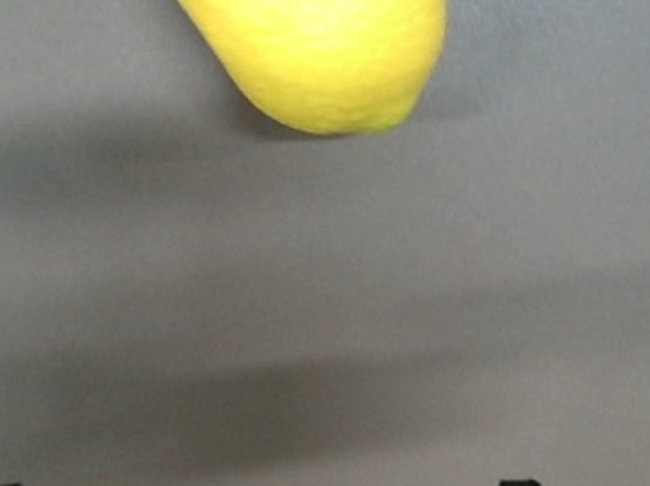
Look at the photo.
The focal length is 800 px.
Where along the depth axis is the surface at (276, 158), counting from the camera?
Estimated at 241 millimeters.
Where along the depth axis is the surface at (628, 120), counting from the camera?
Estimated at 240 millimeters.
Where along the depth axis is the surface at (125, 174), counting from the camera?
Estimated at 241 millimeters.
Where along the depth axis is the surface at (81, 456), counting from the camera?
Estimated at 261 millimeters.
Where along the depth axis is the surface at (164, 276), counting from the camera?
Estimated at 248 millimeters.
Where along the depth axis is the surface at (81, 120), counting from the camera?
Estimated at 237 millimeters.
